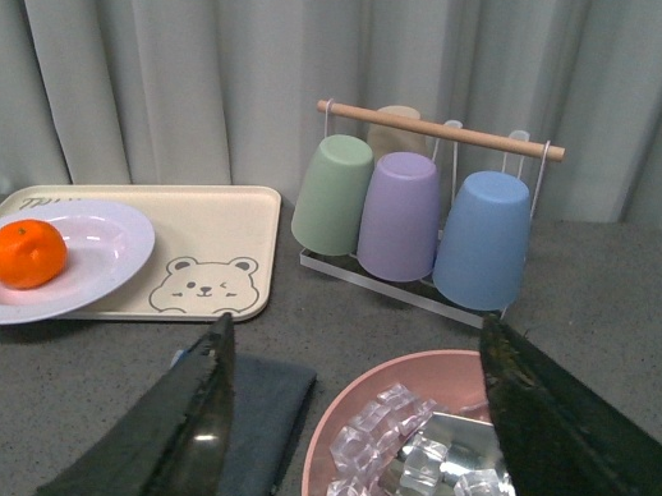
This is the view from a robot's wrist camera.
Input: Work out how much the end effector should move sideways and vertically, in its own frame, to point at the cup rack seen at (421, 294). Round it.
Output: right 4 inches / down 11 inches
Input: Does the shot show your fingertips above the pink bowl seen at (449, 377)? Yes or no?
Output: yes
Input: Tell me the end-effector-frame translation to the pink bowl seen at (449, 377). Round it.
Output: right 3 inches / down 8 inches / forward 7 inches
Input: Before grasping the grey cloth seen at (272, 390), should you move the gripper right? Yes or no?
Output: no
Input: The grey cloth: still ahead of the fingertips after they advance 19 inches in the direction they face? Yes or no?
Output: no
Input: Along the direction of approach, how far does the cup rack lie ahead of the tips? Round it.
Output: 13 inches
